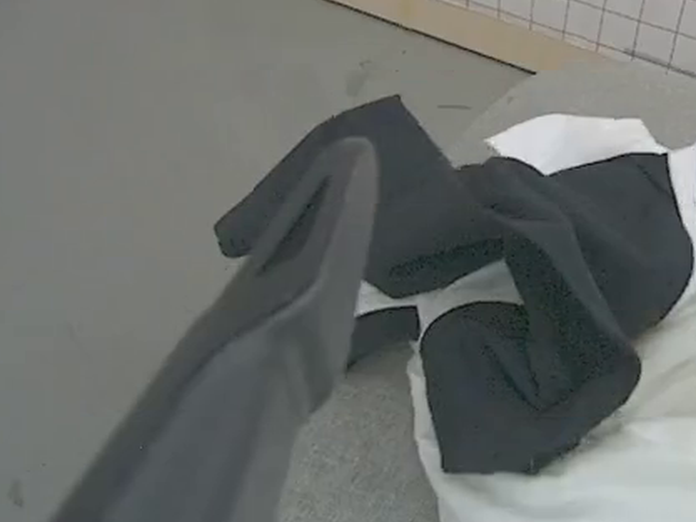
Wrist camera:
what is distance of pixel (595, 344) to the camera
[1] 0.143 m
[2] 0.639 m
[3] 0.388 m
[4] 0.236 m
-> 4
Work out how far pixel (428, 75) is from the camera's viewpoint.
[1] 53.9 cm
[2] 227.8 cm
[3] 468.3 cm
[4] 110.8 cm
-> 4
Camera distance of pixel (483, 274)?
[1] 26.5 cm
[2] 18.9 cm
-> 1
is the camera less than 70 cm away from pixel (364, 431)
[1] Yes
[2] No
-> 1
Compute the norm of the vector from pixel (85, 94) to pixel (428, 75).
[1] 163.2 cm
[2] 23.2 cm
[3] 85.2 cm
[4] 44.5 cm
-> 4
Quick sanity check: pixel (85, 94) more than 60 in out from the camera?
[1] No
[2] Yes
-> 1
